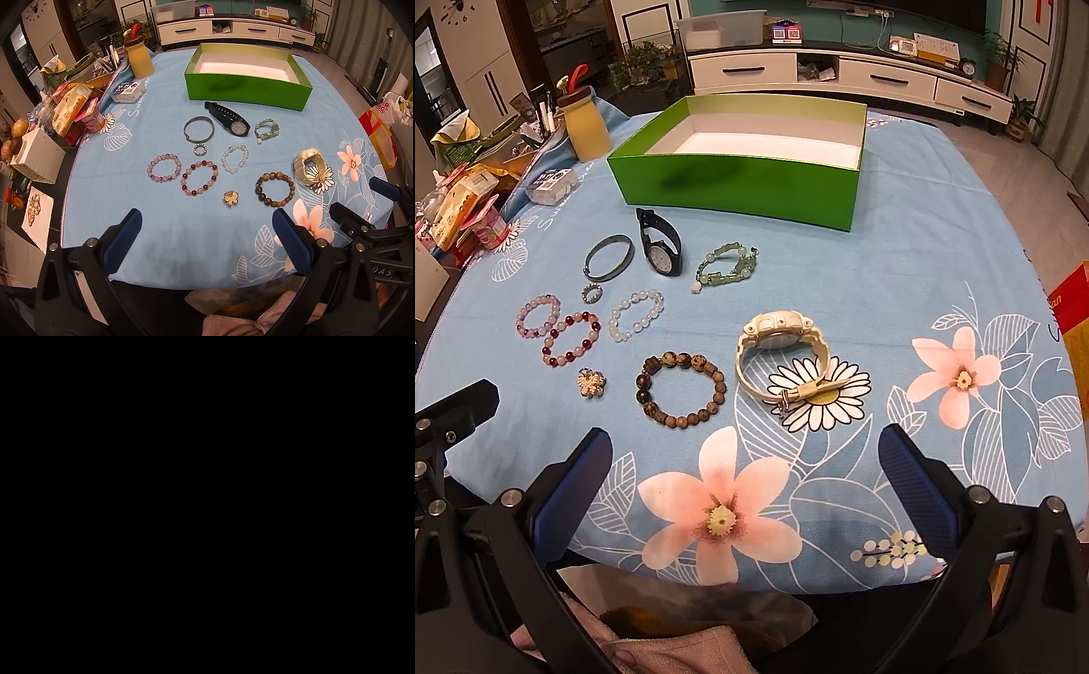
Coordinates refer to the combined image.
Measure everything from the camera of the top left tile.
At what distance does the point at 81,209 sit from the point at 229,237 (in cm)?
28.1

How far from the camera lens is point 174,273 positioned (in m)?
0.183

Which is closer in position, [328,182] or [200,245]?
[200,245]

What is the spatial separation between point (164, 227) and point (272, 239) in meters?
0.161

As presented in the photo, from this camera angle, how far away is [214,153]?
27.3 centimetres

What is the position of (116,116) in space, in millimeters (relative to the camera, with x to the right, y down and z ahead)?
(-226, -118, 341)

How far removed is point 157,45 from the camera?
148.9cm

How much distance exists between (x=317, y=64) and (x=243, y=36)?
40.54 inches

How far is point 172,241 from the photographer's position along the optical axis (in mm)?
207

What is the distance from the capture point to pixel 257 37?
55.28 inches

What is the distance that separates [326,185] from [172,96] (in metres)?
0.391

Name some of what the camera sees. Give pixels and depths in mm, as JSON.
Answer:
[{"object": "green box", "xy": [248, 88], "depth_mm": 293}, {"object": "table", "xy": [181, 232], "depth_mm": 213}]

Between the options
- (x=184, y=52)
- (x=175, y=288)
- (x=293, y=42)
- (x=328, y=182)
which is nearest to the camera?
(x=175, y=288)

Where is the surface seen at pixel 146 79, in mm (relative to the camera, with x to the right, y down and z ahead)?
(-184, -258, 413)

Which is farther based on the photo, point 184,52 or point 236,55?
point 184,52

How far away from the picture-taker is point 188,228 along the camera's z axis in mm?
215

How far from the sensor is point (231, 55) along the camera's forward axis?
0.399 meters

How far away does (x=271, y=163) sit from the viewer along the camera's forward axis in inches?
10.13
